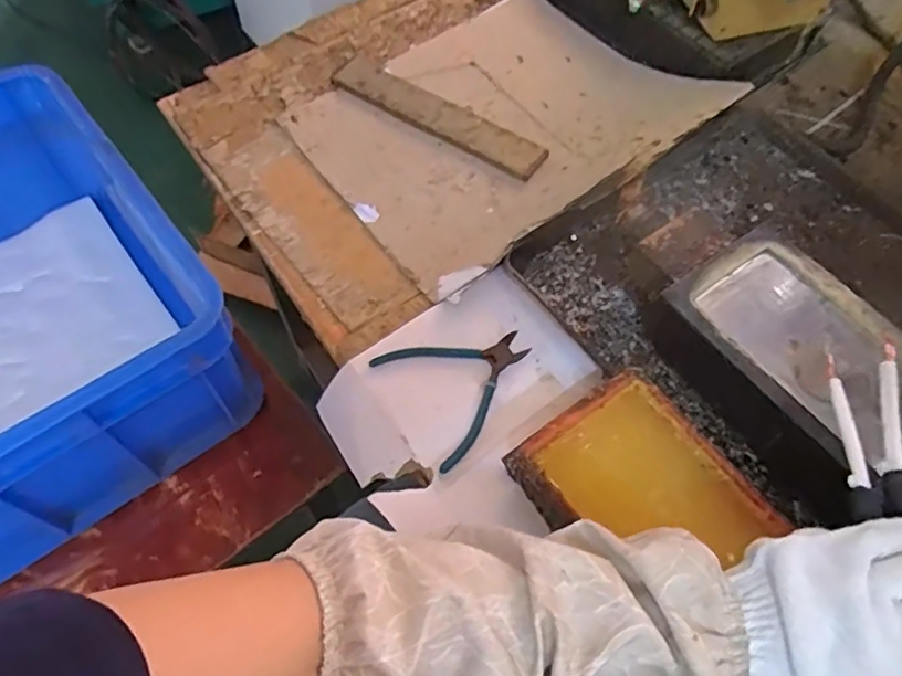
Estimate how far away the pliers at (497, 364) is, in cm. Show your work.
Opposite edges: (517, 331), (439, 473)
Physical size across the line of sight ≈ 15.1 cm
Apparent size = √((517 - 439)² + (473 - 331)²) = 162 px
Focal length ≈ 640 px
Distance = focal length · physical size / apparent size = 640 · 15.1 / 162 = 59.7 cm
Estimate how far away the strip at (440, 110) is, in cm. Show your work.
Opposite edges: (342, 67), (538, 167)
Physical size across the line of sight ≈ 27.5 cm
Apparent size = √((538 - 342)² + (167 - 67)²) = 220 px
Distance = focal length · physical size / apparent size = 640 · 27.5 / 220 = 80.0 cm
